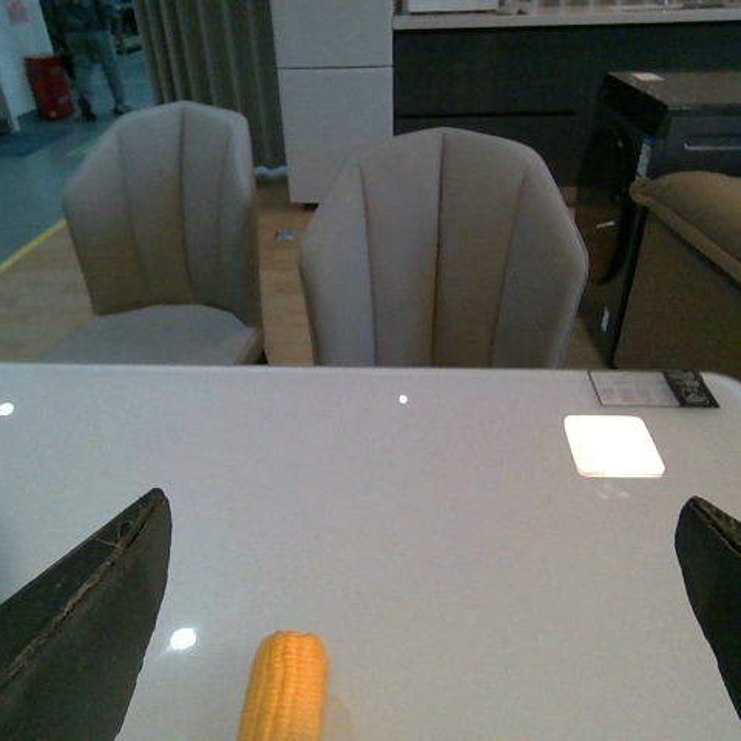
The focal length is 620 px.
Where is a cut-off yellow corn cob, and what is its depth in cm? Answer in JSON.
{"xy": [287, 680], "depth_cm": 36.6}
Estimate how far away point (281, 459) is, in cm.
64.7
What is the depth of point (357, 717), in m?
0.402
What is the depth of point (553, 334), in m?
0.984
